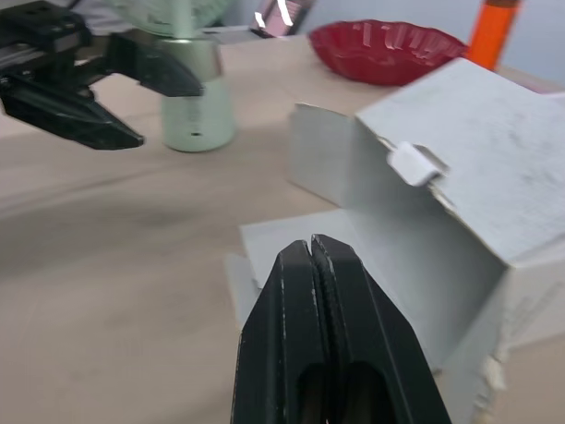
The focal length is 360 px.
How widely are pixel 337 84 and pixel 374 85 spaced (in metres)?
0.053

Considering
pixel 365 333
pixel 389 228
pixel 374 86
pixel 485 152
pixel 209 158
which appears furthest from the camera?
pixel 374 86

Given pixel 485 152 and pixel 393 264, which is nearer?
pixel 485 152

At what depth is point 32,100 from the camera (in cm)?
19.5

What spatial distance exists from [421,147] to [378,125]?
0.039 meters

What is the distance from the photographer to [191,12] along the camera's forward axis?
0.328m

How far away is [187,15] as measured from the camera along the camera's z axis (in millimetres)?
325

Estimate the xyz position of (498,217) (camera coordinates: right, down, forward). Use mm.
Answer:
(98, 3, 166)

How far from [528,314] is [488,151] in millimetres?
85

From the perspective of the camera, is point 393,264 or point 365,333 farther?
point 393,264

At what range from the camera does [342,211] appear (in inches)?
11.91

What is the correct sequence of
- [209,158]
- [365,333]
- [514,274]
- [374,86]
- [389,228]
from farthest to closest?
[374,86]
[209,158]
[389,228]
[514,274]
[365,333]

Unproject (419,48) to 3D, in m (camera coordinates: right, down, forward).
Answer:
(0.224, -0.267, 0.598)

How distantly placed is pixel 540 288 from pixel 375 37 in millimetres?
562

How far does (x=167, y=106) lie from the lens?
0.355m

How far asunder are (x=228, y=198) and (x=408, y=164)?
16.1 cm

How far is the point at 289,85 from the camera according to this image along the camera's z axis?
1.700 feet

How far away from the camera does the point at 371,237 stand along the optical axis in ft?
0.907

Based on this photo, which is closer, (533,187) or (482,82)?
(533,187)

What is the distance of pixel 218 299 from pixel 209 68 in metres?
0.223

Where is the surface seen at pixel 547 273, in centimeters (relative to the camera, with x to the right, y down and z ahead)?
(11.7, 2.7, 16.0)

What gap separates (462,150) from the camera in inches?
7.94

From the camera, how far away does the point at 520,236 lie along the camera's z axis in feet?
0.509
